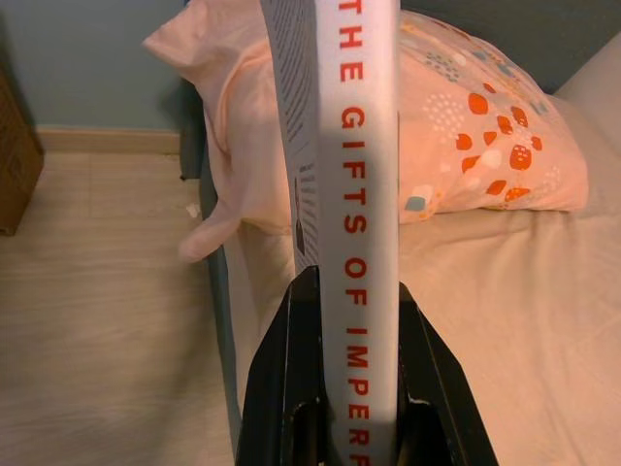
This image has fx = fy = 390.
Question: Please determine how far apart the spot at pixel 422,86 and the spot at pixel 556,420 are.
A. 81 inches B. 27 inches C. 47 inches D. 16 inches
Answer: D. 16 inches

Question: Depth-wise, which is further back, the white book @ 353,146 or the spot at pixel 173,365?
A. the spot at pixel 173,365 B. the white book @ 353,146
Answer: A. the spot at pixel 173,365

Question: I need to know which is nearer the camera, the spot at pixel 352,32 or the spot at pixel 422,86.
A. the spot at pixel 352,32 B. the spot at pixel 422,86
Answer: A. the spot at pixel 352,32

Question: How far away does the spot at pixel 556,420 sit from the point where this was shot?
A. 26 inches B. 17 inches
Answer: B. 17 inches

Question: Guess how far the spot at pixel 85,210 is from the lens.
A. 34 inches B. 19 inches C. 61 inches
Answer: A. 34 inches

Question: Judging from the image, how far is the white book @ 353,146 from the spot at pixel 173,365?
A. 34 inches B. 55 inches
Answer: A. 34 inches

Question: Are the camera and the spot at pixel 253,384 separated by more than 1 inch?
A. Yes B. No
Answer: A. Yes

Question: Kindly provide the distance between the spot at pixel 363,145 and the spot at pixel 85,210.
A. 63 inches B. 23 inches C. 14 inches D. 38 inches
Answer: D. 38 inches

